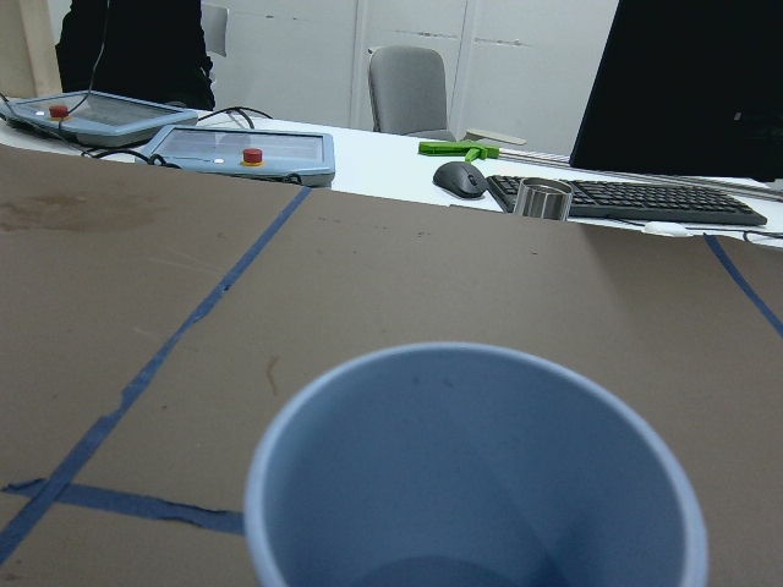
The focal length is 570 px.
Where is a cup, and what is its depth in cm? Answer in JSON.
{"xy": [431, 464], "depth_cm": 17.2}
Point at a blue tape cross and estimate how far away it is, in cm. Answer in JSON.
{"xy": [20, 526], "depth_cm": 21.7}
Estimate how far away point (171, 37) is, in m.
1.534
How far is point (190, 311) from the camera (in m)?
0.363
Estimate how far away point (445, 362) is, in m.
0.164
